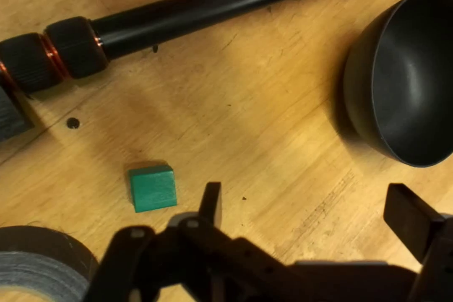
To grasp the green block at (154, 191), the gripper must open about 36 mm.
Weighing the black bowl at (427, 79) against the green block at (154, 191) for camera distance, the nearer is the green block.
